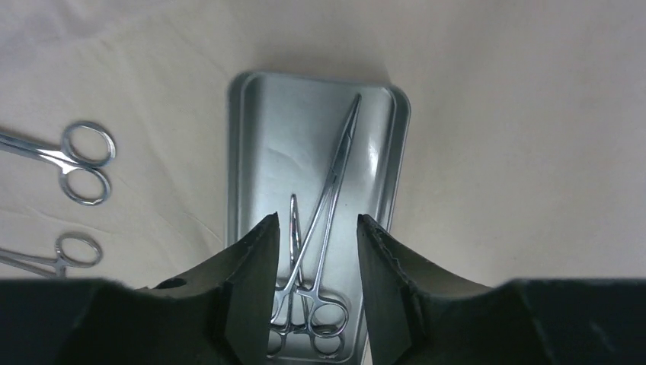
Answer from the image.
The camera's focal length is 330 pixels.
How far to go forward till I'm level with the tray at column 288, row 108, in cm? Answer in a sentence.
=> To be level with the tray at column 288, row 108, the gripper must still advance 6.6 cm.
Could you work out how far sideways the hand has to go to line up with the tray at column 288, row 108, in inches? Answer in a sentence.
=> The left/right gap between the gripper fingers and the tray at column 288, row 108 measures 0.7 in left.
